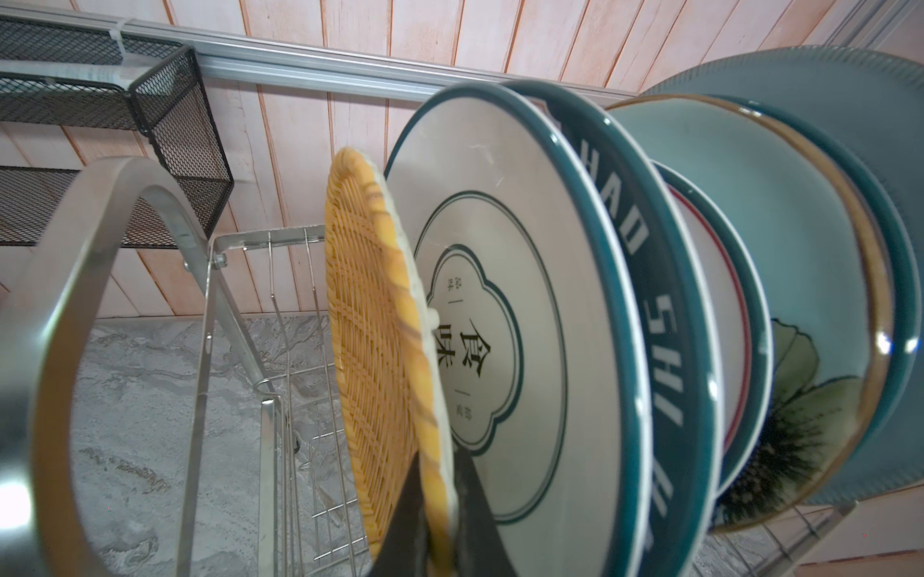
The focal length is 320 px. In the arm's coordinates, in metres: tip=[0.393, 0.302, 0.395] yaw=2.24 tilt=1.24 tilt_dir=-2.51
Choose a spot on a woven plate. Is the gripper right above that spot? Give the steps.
Woven plate: pixel (377, 403)
Going straight down, the gripper lands at: (436, 466)
Gap right in the picture ≈ -0.023 m
Gap up in the picture ≈ 0.046 m
Picture right, in the arm's axes = (cos(yaw), sin(yaw)) = (cos(2.24), sin(2.24)) = (-0.620, 0.784)
Picture up, in the arm's axes = (-sin(yaw), cos(yaw)) = (-0.784, -0.620)
Move = gap right · picture right + gap up · picture up = -0.023 · (-0.620, 0.784) + 0.046 · (-0.784, -0.620) = (-0.022, -0.047) m
New position = tip + move = (0.393, 0.302) + (-0.022, -0.047) = (0.371, 0.255) m
Distance to move = √((-0.022)² + (-0.047)²) = 0.052 m
Lined up (within 0.02 m)? 0.052 ≥ 0.02, so no
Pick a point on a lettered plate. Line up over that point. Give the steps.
Lettered plate: pixel (669, 281)
Going straight down, the gripper lands at: (436, 466)
Gap right in the picture ≈ 0.045 m
Gap up in the picture ≈ 0.019 m
Picture right, in the arm's axes = (cos(yaw), sin(yaw)) = (cos(2.24), sin(2.24)) = (-0.620, 0.784)
Picture up, in the arm's axes = (-sin(yaw), cos(yaw)) = (-0.784, -0.620)
Move = gap right · picture right + gap up · picture up = 0.045 · (-0.620, 0.784) + 0.019 · (-0.784, -0.620) = (-0.043, 0.024) m
New position = tip + move = (0.393, 0.302) + (-0.043, 0.024) = (0.350, 0.326) m
Distance to move = √((-0.043)² + 0.024²) = 0.049 m
Lined up before the move (within 0.02 m)? 0.049 ≥ 0.02, so no
